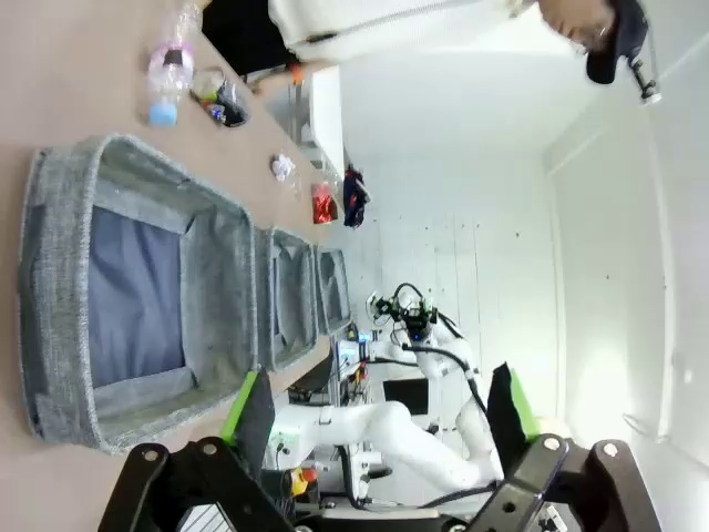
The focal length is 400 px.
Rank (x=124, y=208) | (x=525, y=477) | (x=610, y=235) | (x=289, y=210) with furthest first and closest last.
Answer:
(x=610, y=235)
(x=289, y=210)
(x=124, y=208)
(x=525, y=477)

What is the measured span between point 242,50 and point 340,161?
104.7 cm

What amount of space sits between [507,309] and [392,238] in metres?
1.335

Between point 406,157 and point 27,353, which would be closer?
point 27,353

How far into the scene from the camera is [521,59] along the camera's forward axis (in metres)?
2.325

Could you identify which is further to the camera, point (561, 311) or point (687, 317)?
point (561, 311)

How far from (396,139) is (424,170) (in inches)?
18.56

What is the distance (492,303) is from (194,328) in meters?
3.618

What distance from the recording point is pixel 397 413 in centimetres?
100.8

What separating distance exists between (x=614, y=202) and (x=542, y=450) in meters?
3.026

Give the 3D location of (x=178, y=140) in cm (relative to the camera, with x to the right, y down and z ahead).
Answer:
(-23.1, -16.9, 46.2)

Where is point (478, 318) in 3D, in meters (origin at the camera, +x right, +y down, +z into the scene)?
(1.148, 0.451, 3.759)

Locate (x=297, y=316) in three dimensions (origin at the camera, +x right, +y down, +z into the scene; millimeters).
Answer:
(-128, 92, 821)

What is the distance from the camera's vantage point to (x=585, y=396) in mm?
2964

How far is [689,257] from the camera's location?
163.7cm

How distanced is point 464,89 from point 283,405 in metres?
2.651

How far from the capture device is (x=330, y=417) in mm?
1054

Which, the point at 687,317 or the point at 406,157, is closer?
the point at 687,317

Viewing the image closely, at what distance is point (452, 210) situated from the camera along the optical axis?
389.6 centimetres

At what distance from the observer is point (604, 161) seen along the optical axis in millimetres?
2551

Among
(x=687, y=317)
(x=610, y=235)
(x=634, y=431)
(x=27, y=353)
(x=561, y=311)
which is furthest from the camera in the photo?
(x=561, y=311)

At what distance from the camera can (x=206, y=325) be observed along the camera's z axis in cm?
47.7

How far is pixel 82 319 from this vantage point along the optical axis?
0.198m
